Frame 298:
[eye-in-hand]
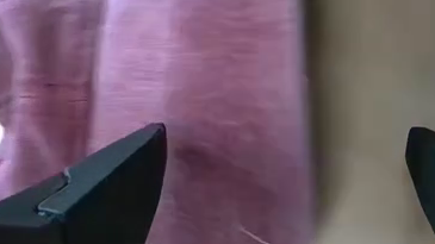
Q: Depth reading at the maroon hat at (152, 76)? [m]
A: 0.127
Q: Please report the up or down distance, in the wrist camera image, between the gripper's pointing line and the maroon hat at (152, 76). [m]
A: up 0.013
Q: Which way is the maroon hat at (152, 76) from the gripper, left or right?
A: left
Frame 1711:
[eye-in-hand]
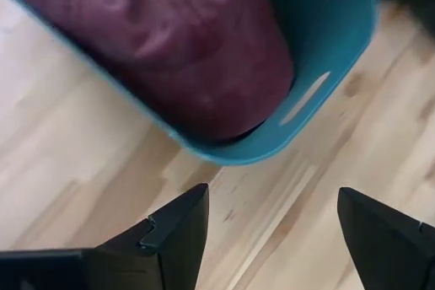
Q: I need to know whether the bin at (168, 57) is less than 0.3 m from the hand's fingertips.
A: Yes.
